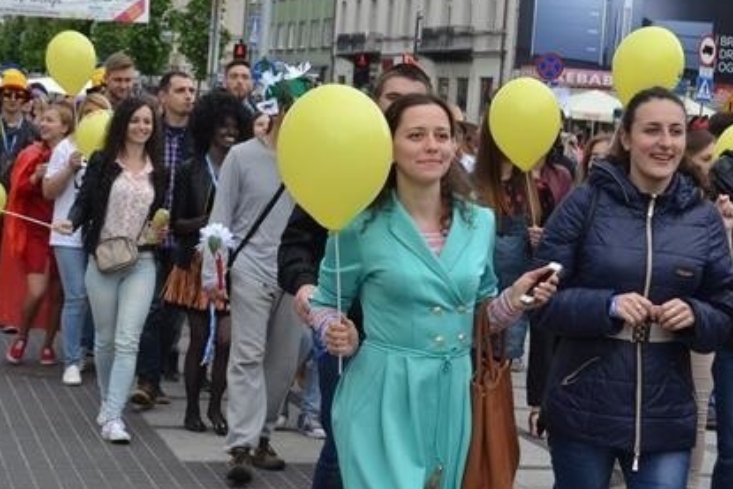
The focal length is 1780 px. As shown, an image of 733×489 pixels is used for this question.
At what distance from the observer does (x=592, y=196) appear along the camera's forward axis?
219 inches

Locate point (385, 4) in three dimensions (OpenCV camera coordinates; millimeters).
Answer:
(813, -10049, 74273)

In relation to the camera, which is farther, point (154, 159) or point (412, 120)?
point (154, 159)

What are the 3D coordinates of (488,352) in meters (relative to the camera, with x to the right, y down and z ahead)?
(0.38, 0.34, 5.55)

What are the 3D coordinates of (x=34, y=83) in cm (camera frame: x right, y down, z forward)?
(-397, -192, 2128)

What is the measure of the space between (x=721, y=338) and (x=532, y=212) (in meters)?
2.76

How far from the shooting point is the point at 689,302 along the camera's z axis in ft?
17.7

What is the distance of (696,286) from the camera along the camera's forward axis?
5480mm

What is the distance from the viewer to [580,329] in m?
5.35

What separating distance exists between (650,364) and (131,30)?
185ft

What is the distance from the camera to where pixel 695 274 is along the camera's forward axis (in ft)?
17.9

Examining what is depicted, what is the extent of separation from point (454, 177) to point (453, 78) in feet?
204

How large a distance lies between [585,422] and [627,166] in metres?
0.84

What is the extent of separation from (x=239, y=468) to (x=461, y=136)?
2890 millimetres

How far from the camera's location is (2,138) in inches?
615

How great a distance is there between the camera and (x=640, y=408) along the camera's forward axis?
534 cm

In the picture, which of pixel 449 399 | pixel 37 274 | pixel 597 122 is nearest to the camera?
pixel 449 399

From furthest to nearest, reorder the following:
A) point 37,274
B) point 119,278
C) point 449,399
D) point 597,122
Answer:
point 597,122 → point 37,274 → point 119,278 → point 449,399

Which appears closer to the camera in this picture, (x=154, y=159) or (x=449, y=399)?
(x=449, y=399)

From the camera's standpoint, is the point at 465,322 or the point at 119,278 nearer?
the point at 465,322

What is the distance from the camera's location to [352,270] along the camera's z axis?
5.38 m

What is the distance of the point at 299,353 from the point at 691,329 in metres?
3.82

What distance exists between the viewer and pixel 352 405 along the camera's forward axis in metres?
5.31
